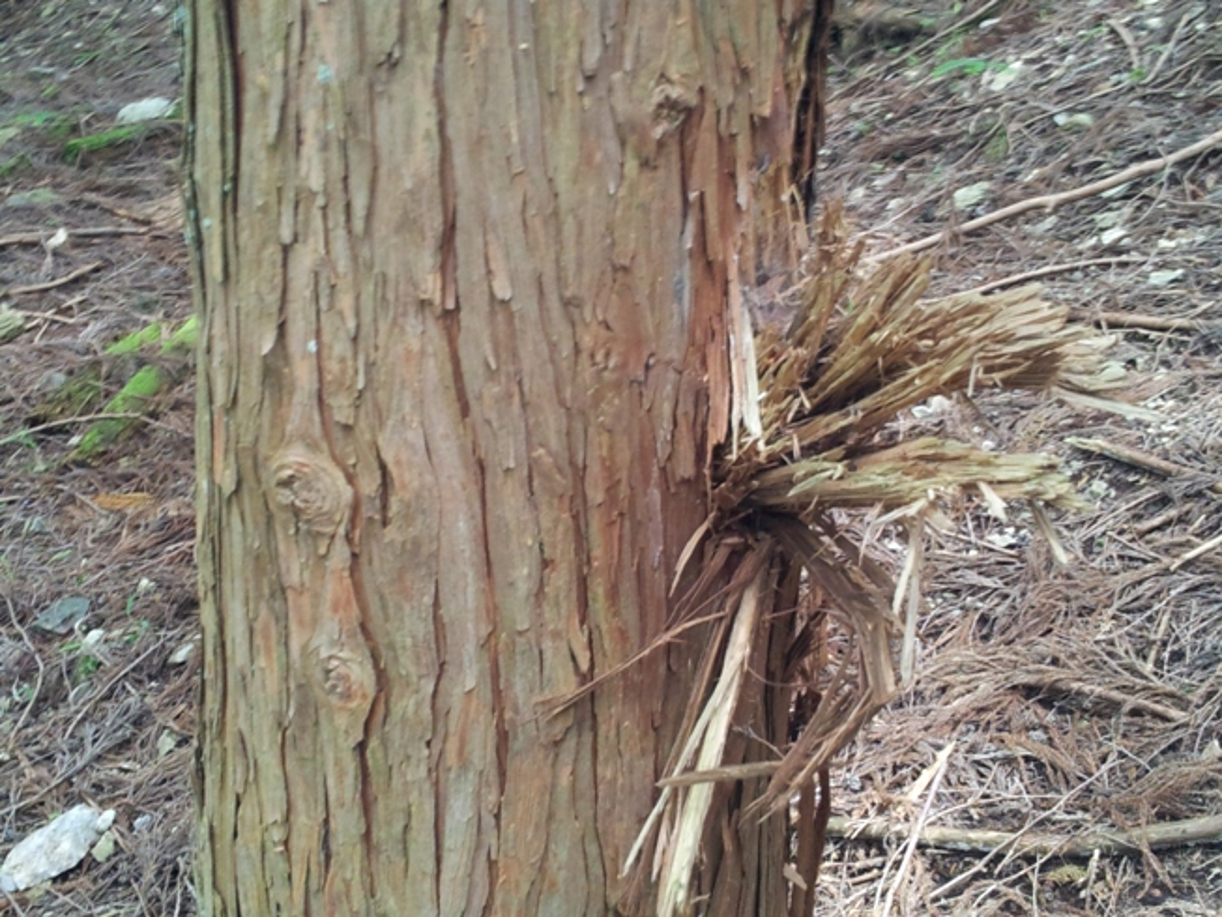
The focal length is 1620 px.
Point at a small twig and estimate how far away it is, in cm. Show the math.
Pixel: (1047, 274)
Endpoints: (957, 294), (1144, 259)
Span in the image = sqrt((1144 - 957)^2 + (294 - 259)^2) = 190 px
True span: about 24.0 cm
Depth = focal length * true span / span in the image = 1620 * 24.0 / 190 = 204.6 cm
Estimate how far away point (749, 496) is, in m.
1.15
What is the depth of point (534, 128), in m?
1.09
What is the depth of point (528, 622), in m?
1.13
